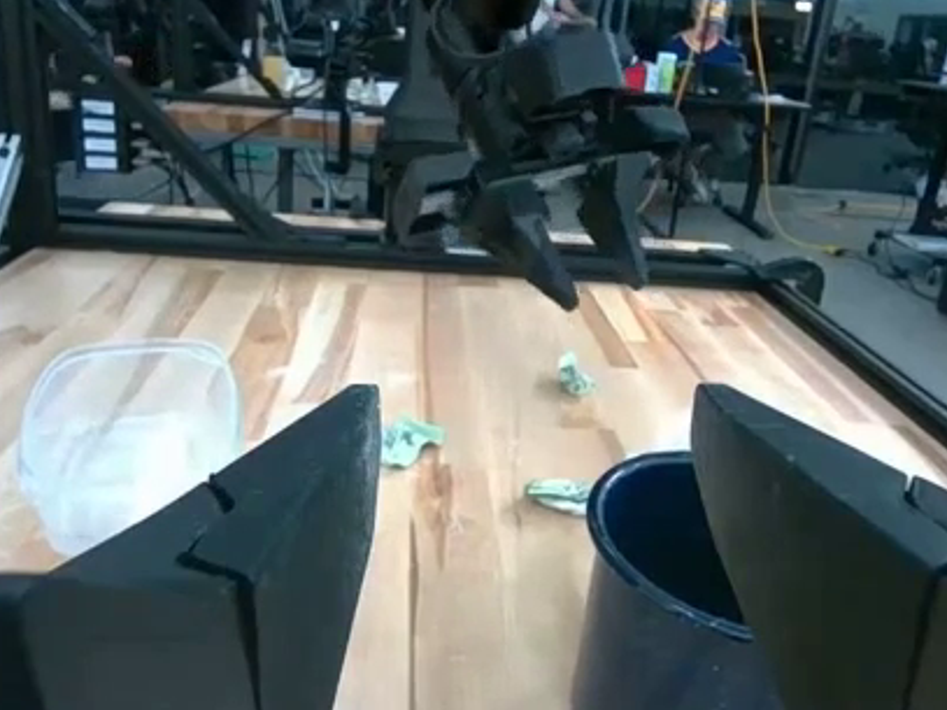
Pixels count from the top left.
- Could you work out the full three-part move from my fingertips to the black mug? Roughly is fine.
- 4 centimeters right; 9 centimeters down; 5 centimeters forward.
